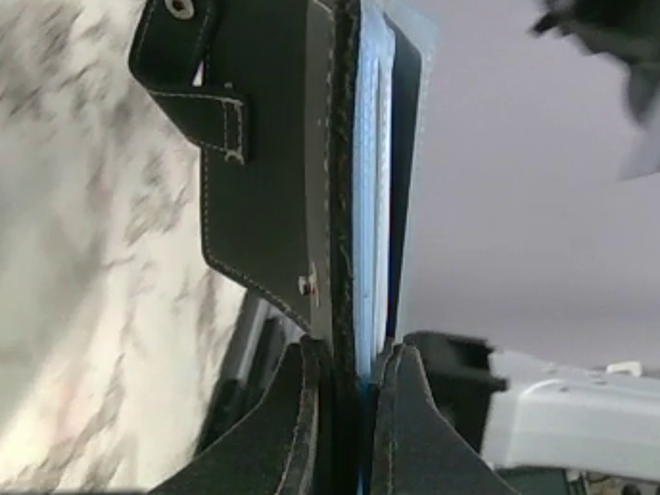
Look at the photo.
Of the spot at (16, 160) and the spot at (160, 284), the camera is closer to the spot at (16, 160).
The spot at (75, 455) appears at a camera distance of 27.7 centimetres.
Along the camera's viewing axis, the spot at (380, 413) is 10.6 centimetres out.
Of the spot at (150, 465) and the spot at (348, 198), the one nearer the lens is the spot at (348, 198).
From the lens, the spot at (108, 89) is about 34.5 centimetres away.
